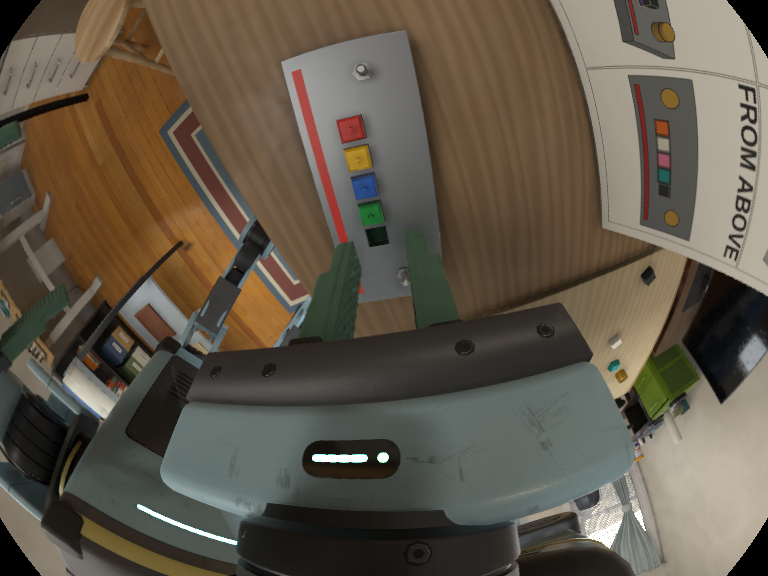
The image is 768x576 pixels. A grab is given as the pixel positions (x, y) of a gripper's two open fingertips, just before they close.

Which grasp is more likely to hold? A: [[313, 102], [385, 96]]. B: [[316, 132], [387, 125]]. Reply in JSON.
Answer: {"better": "B", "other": "misses"}

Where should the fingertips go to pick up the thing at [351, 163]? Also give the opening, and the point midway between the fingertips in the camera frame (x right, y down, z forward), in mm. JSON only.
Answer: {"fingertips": [[346, 107], [382, 230]], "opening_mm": 85, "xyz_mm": [-12, -72, 156]}

